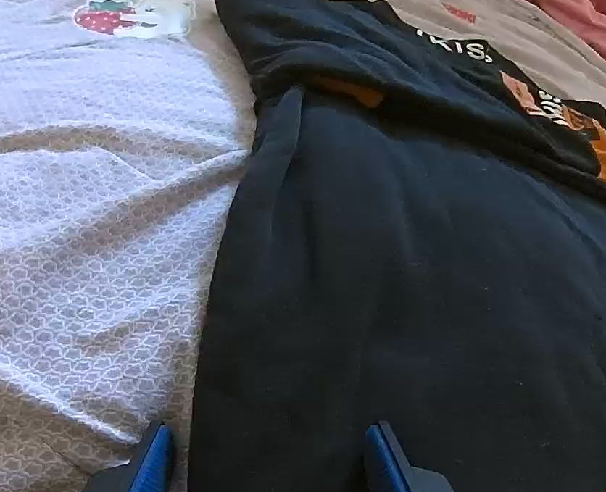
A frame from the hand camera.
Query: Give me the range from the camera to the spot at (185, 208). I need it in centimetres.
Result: Roughly 16.1 centimetres.
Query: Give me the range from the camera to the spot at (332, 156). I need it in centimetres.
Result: Roughly 18.4 centimetres.
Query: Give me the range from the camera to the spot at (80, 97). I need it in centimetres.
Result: Roughly 19.5 centimetres.
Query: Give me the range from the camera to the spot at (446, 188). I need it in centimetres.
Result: Roughly 20.1 centimetres.
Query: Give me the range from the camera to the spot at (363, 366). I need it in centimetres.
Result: Roughly 13.0 centimetres.
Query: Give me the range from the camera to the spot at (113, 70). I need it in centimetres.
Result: Roughly 22.1 centimetres.
